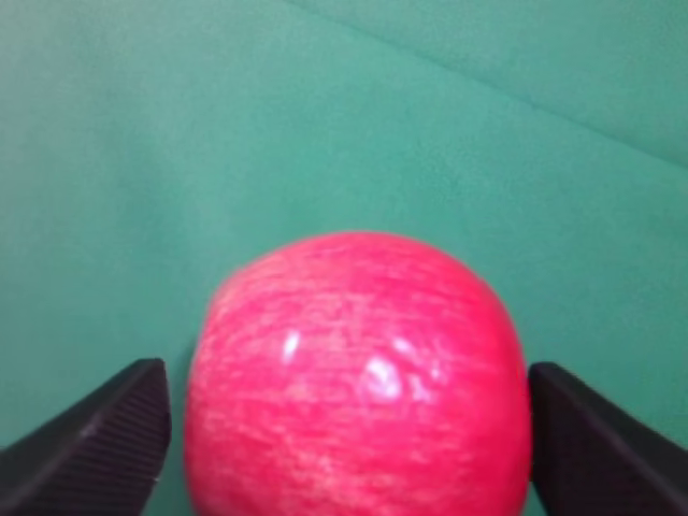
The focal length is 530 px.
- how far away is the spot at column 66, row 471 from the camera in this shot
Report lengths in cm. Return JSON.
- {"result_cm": 7.9}
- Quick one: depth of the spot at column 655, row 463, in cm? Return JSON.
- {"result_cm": 7.8}
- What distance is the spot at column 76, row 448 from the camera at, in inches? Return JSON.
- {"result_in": 3.2}
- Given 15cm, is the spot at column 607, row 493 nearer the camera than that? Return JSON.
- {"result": true}
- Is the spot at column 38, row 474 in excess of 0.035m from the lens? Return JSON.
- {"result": true}
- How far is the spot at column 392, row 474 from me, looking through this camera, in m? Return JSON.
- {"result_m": 0.091}
